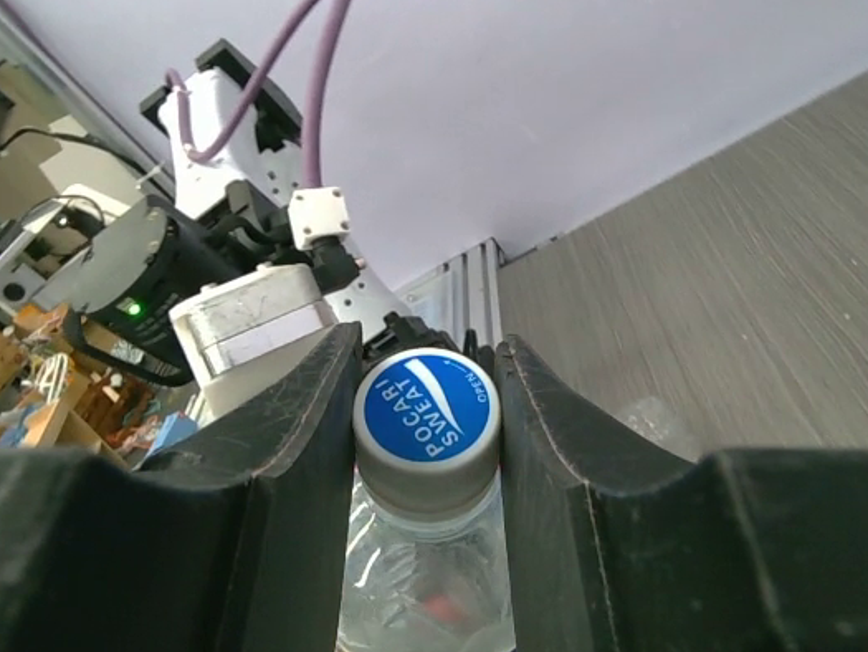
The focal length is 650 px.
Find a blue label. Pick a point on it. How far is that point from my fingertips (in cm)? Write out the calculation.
Where the fingertips would meet: pixel (428, 340), depth ≈ 14.9 cm
Blue label: pixel (429, 402), depth ≈ 12.4 cm
Forward = object depth − fingertip depth = 12.4 − 14.9 = -2.5 cm
Right of the fingertips ≈ 0.1 cm
Down from the fingertips ≈ 0.9 cm
Straight-line distance = √(forward² + right² + down²) = √((-2.5)² + 0.1² + 0.9²) = 2.7 cm
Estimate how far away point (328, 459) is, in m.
0.10
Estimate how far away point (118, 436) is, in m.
3.10
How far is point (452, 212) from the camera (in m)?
0.85
